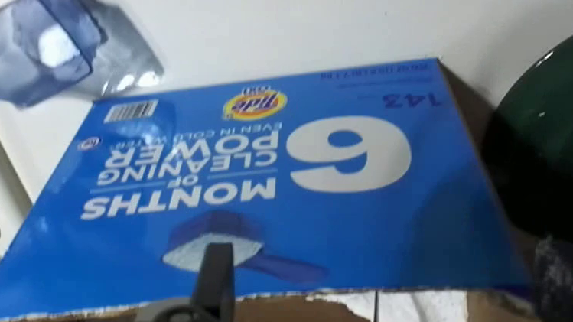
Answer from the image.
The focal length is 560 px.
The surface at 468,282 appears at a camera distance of 0.256 metres.
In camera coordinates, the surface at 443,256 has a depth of 0.271 metres.
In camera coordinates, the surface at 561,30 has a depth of 0.436 metres.
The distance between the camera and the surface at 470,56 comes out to 0.450 metres.
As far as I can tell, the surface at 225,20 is 0.439 metres from the camera.
